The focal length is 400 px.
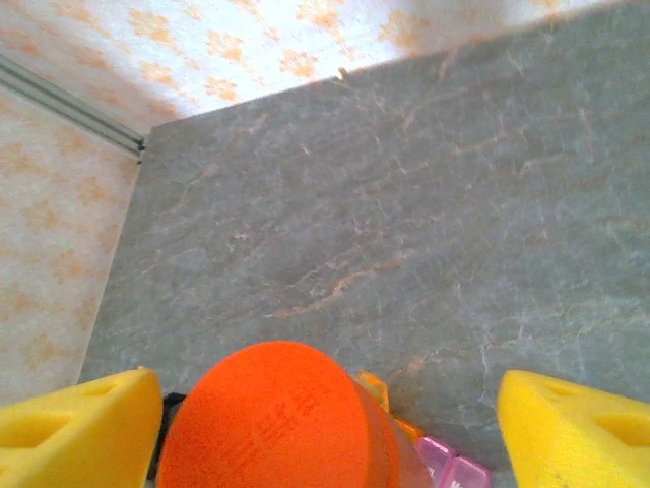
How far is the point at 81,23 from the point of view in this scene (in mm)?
504

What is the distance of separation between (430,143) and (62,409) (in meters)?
0.404

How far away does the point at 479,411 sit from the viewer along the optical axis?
0.322m

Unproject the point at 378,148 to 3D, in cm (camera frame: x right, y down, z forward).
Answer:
(5.6, -10.5, 45.3)

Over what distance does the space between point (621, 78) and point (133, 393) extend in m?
0.429

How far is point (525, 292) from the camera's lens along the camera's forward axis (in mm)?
331

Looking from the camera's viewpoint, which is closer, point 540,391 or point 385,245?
point 540,391

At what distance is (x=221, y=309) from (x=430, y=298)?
26.9 cm

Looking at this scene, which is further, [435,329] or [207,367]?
[207,367]

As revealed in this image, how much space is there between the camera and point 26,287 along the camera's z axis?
634 millimetres

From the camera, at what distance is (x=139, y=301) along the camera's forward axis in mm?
598

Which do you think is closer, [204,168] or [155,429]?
[155,429]

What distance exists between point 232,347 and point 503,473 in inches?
12.24

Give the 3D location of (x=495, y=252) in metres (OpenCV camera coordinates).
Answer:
(0.148, 0.011, 0.353)

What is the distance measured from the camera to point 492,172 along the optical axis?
0.376m

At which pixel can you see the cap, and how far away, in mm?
(269, 417), 85 mm

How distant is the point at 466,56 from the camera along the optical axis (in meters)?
0.429

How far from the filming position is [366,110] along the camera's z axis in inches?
18.87
